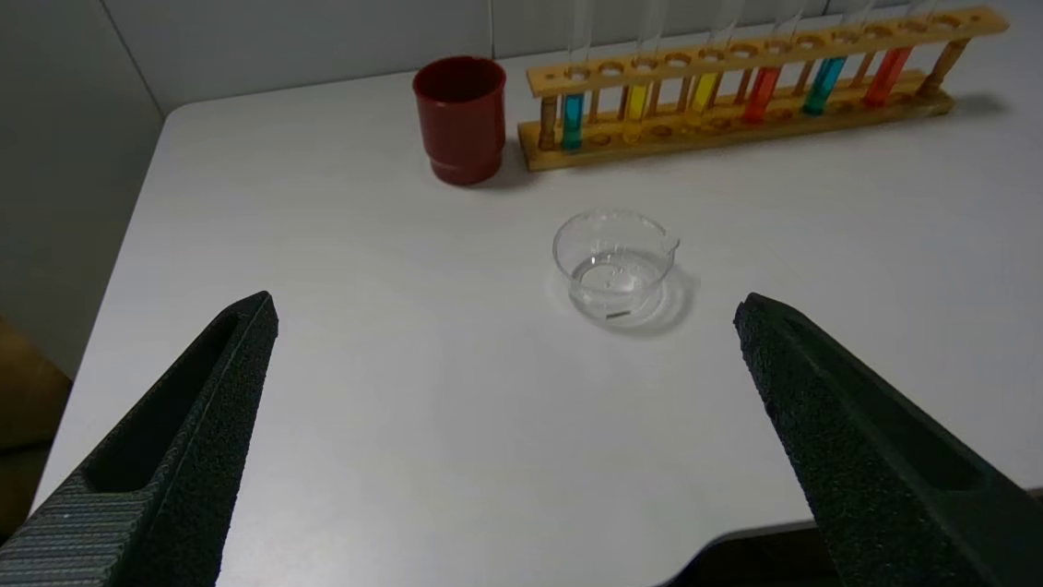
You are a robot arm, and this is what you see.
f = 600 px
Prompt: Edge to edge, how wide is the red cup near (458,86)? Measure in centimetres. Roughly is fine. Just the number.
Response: 7

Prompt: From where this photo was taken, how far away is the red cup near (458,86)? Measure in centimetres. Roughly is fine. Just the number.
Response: 55

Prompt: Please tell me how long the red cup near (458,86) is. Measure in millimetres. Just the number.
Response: 113

